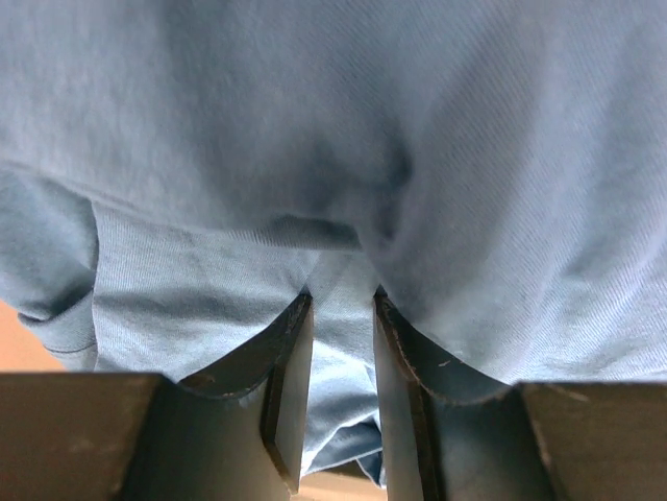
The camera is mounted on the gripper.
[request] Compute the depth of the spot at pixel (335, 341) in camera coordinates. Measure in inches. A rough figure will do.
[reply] About 6in.
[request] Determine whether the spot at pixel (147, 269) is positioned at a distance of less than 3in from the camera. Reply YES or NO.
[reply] NO.
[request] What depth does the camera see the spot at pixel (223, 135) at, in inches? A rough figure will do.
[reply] About 4in.
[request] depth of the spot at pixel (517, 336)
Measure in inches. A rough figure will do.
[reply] About 5in.
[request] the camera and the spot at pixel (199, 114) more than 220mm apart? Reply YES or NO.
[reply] NO.
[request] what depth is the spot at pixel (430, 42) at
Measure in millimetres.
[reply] About 81mm.
